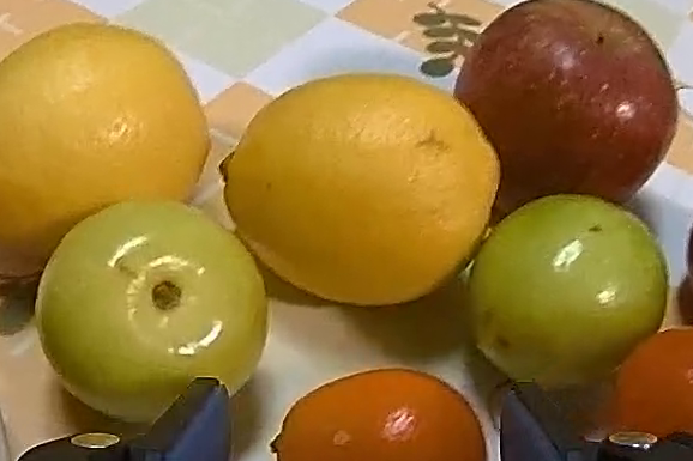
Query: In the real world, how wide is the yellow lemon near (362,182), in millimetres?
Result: 58 millimetres
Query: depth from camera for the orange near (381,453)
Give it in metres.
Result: 0.157 metres
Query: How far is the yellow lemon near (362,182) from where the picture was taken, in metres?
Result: 0.193 metres
